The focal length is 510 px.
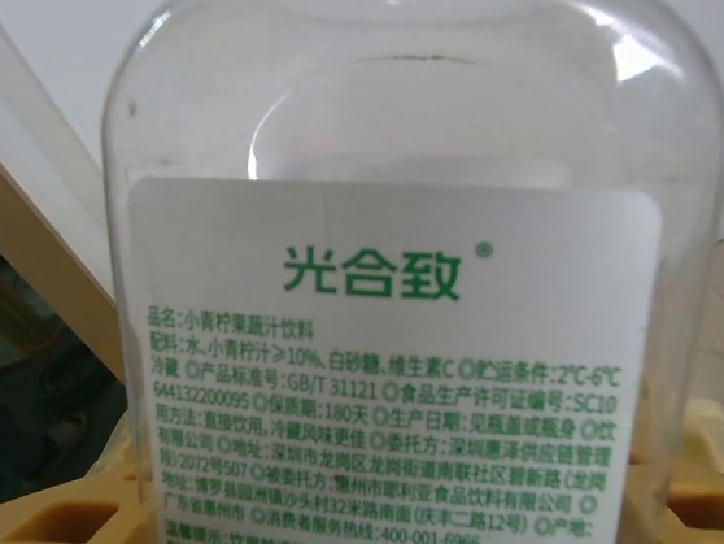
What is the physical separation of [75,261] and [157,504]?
46.8 centimetres

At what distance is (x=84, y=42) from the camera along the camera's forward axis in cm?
37.7

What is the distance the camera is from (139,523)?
6.5 cm

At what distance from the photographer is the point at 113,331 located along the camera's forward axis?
0.516 m

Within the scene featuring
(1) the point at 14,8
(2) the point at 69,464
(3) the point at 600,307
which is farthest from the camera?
(2) the point at 69,464

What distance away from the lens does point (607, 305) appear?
0.051 meters

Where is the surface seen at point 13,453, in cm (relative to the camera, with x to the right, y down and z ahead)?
(-121.1, 63.2, 176.7)

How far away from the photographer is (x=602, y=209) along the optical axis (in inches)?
1.97

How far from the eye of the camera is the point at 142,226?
5.8 cm

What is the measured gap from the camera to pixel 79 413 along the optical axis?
191.5 centimetres

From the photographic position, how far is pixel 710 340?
0.552 metres

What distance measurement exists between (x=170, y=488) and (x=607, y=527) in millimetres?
51

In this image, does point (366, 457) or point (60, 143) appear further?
point (60, 143)

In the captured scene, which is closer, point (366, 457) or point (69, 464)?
point (366, 457)

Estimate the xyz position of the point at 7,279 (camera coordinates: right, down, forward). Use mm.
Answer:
(-1530, 34, 2206)

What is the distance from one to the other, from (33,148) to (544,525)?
47.0 cm

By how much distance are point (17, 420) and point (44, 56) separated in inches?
75.24

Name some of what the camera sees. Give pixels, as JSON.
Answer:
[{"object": "clear bottle", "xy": [422, 296]}]
